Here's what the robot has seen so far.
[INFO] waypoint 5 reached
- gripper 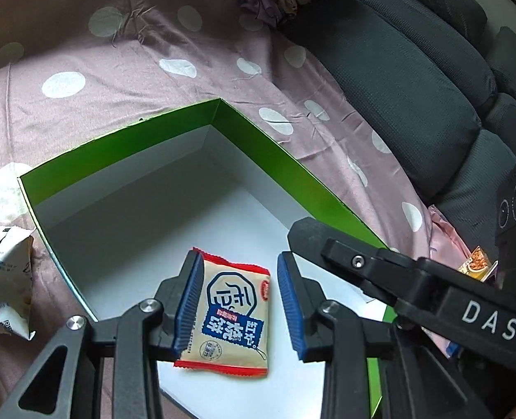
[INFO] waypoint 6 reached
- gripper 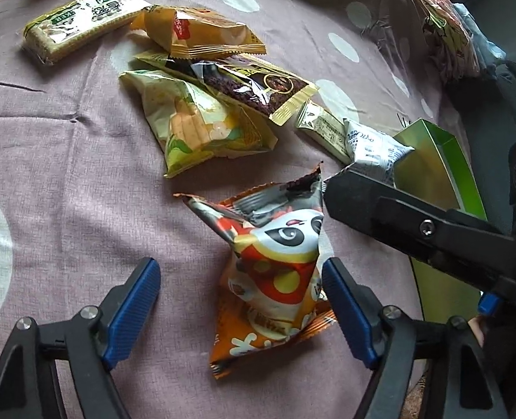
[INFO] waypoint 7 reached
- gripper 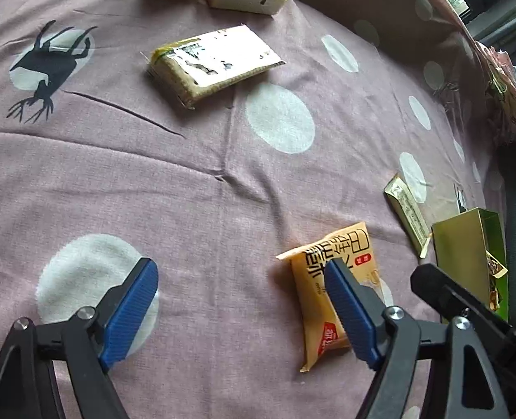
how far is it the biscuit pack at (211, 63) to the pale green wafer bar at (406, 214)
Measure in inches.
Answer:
9.2 inches
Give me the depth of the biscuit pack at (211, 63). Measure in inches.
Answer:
6.4 inches
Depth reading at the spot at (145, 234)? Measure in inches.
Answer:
5.1 inches
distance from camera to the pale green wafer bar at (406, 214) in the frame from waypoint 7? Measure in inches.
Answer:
9.2 inches
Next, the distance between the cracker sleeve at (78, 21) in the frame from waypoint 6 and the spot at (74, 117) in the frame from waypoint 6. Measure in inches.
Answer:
3.4 inches
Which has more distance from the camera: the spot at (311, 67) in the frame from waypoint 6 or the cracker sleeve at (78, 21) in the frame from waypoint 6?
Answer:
the spot at (311, 67) in the frame from waypoint 6
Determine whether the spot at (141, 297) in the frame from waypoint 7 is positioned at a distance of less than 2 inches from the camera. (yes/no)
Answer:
no
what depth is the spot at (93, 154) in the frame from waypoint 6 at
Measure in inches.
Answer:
4.6 inches
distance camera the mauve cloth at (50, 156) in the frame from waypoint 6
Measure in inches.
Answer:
4.0 inches
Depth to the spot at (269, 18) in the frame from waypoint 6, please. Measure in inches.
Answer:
10.2 inches
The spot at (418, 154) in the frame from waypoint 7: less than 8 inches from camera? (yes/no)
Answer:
no
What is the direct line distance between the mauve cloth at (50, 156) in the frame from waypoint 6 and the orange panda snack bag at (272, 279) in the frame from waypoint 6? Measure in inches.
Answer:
5.2 inches
